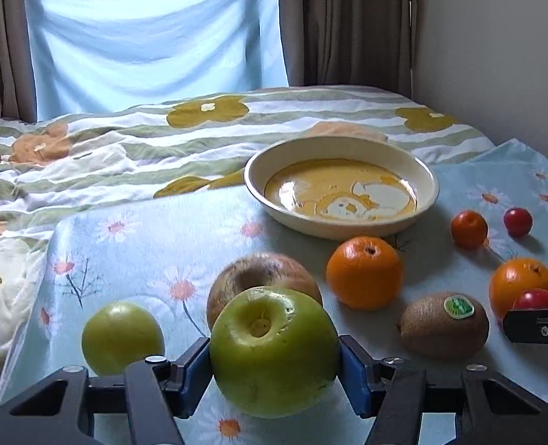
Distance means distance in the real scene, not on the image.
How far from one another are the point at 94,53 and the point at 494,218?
5.280 feet

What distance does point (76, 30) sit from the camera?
1306mm

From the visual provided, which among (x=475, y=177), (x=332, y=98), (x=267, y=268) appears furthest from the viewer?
(x=332, y=98)

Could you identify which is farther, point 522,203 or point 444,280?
point 522,203

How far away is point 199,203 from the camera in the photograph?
40.6cm

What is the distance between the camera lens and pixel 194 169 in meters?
0.883

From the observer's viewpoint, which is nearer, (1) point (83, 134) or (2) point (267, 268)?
(2) point (267, 268)

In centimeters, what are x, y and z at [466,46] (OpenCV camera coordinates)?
(68.6, -65.3, 113.8)

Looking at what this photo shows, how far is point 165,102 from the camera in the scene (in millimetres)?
1296

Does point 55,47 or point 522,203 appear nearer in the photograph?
point 522,203

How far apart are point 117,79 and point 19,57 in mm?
467

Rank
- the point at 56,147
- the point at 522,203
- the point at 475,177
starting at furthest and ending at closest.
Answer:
the point at 56,147, the point at 475,177, the point at 522,203

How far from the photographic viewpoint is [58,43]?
130.8cm

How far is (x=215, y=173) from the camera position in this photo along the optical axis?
861 millimetres

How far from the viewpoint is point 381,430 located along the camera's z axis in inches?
2.61

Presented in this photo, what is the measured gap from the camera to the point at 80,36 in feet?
4.355

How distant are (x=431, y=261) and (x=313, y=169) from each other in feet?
0.612

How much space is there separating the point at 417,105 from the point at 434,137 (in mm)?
348

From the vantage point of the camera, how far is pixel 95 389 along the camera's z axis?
0.088 m

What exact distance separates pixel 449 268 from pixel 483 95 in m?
1.109

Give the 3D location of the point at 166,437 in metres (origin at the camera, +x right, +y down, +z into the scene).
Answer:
(-0.021, 0.042, 0.064)

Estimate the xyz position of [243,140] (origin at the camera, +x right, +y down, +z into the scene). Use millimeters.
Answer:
(-82, -220, 998)

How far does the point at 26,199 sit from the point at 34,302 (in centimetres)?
75.1
